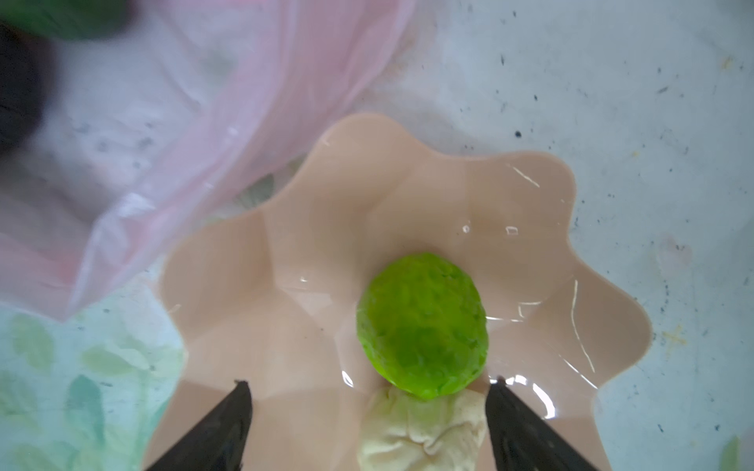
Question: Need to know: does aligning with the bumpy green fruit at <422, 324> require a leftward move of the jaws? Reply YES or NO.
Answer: NO

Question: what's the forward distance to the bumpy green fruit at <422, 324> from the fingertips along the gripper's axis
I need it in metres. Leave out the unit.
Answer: 0.032

